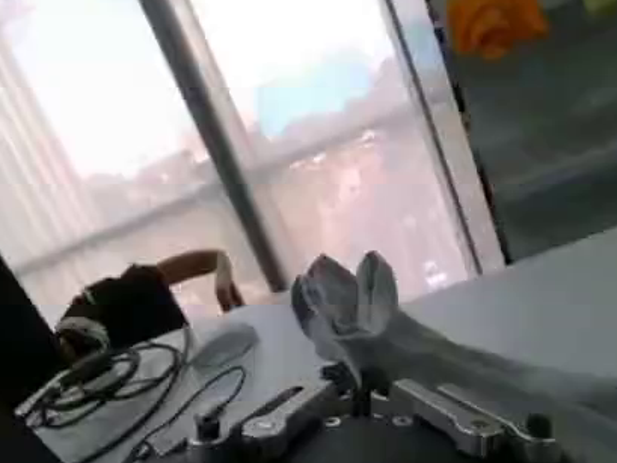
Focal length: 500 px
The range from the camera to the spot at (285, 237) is 72.4 inches.
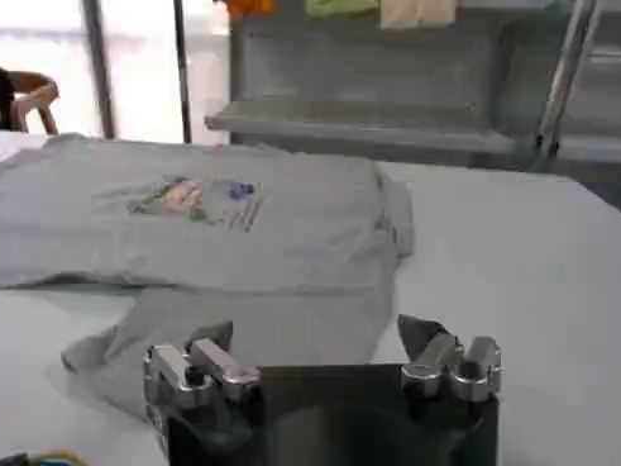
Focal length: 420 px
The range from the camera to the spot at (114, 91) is 74.5 inches.
